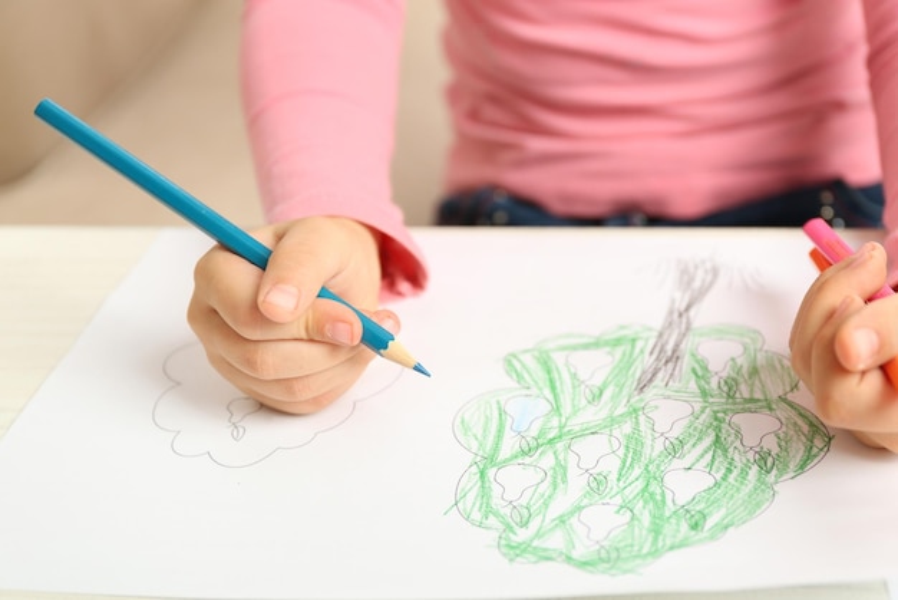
The real width of the blue colored pencil is roughly 7 mm.
At its longest, the blue colored pencil measures roughly 160 mm.
Looking through the camera, the blue colored pencil is about 500 mm away.
